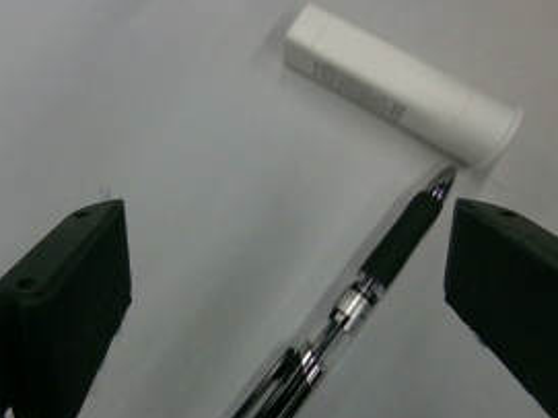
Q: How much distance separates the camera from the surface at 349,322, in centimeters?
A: About 16.2 cm
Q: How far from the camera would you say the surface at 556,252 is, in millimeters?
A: About 77 mm
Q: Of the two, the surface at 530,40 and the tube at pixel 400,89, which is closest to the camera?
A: The tube at pixel 400,89
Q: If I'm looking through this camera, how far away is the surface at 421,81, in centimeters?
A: About 16.1 cm
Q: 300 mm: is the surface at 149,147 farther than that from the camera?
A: No
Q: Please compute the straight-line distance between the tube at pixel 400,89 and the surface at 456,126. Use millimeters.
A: About 24 mm
